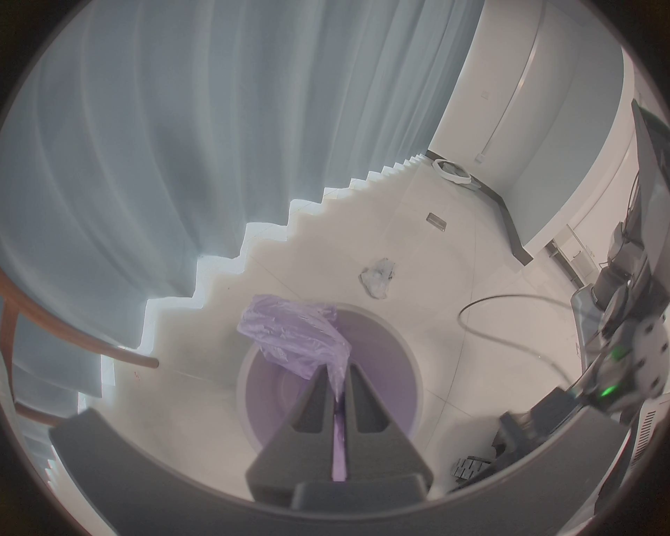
<question>How far is the surface at (x=233, y=194) from where the picture was taken?</question>
<answer>38.8 cm</answer>
<question>Does the surface at (x=401, y=168) appear deeper in the image than the surface at (x=494, y=266)?</question>
<answer>yes</answer>
<question>Between the surface at (x=276, y=113) and the surface at (x=412, y=117), which is further from where the shot was taken?</question>
<answer>the surface at (x=412, y=117)</answer>
<question>Range to the surface at (x=352, y=298)?</question>
<answer>52.2 cm</answer>
<question>Compute the depth of the surface at (x=359, y=166) in camera coordinates.</question>
<answer>84.0 cm</answer>
